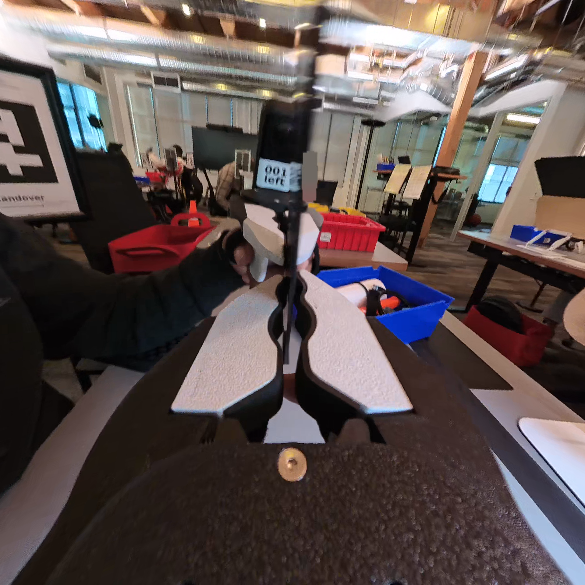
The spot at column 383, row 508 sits 43 mm from the camera.
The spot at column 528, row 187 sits 3991 mm from the camera.
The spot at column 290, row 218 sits 102 mm from the camera.
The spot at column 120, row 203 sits 1013 mm from the camera.
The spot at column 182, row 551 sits 39 mm from the camera.
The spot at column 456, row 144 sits 3804 mm from the camera.
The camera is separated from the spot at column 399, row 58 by 4340 mm.
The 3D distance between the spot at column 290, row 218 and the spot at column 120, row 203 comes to 1204 mm.
